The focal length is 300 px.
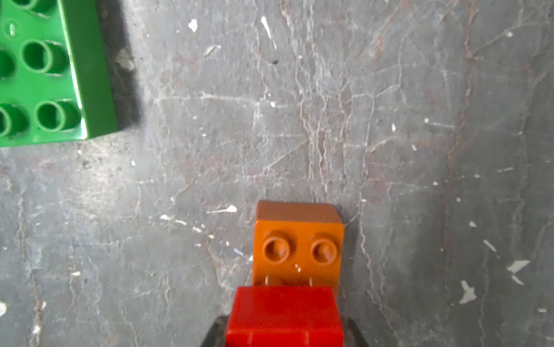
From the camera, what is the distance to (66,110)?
9.3 centimetres

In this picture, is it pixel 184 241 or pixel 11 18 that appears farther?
pixel 184 241

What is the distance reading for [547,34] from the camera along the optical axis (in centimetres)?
10.8

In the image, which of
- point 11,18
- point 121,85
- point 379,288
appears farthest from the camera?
point 379,288

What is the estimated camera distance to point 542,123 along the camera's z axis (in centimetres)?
11.6

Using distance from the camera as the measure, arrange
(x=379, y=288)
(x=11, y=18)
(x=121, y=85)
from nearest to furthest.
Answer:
(x=11, y=18) → (x=121, y=85) → (x=379, y=288)

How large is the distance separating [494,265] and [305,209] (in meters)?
0.091

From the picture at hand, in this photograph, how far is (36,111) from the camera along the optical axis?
0.300 ft

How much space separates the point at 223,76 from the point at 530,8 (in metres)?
0.117

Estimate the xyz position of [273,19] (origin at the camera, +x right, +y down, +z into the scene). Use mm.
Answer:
(-1, -52, 107)

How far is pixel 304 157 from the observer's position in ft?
0.390

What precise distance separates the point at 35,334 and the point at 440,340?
0.180 m

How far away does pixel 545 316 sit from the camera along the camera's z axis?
0.451ft

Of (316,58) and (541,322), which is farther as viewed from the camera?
(541,322)

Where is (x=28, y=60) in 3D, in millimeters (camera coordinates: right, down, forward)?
(-72, -31, 89)

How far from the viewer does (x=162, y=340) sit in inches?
5.45

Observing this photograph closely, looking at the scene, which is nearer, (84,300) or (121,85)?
(121,85)

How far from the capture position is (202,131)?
0.382ft

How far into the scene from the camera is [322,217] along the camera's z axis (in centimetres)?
11.0

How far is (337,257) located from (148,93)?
8.9 centimetres

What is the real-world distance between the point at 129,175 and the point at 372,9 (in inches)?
4.29

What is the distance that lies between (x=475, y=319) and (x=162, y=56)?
0.170 metres

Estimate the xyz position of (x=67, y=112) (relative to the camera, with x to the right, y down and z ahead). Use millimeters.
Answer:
(-63, -18, 93)
